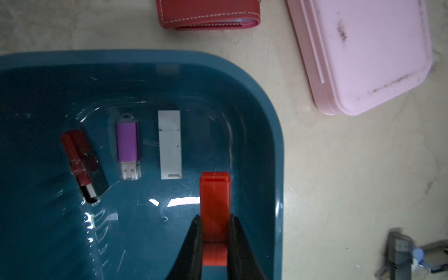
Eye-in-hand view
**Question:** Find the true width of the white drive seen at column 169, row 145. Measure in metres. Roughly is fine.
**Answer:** about 0.02 m

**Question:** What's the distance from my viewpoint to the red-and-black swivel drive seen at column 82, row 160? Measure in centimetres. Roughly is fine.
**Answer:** about 12 cm

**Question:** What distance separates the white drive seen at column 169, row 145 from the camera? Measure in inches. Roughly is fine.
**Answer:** about 5 in

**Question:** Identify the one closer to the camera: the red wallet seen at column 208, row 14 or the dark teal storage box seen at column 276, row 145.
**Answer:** the dark teal storage box

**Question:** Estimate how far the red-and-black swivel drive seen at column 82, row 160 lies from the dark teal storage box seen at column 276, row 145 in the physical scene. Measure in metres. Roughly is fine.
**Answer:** about 0.14 m

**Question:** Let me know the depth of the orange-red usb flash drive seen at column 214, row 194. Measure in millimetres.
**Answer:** about 81 mm

